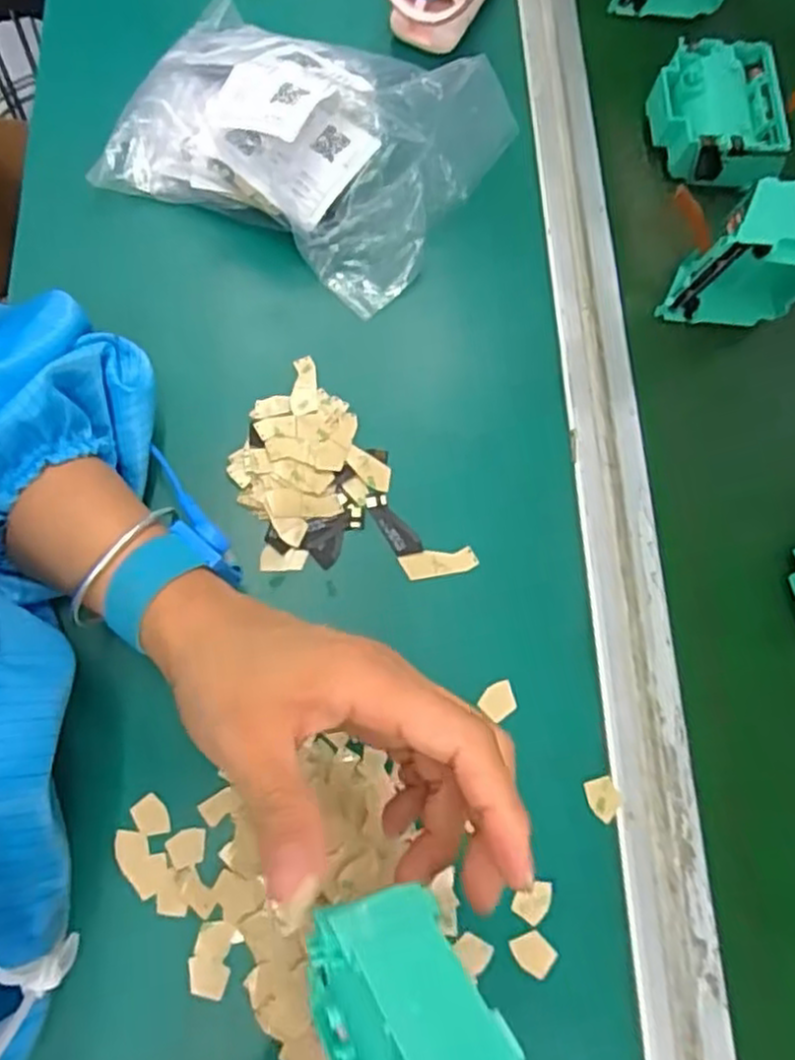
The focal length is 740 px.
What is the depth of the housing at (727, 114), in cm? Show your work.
Endpoints: (717, 38), (717, 189)
Actual size ≈ 8.9 cm
Apparent size = 189 − 38 = 151 px
Distance from the camera = focal length × actual size ÷ apparent size = 740 × 8.9 ÷ 151 = 43.6 cm
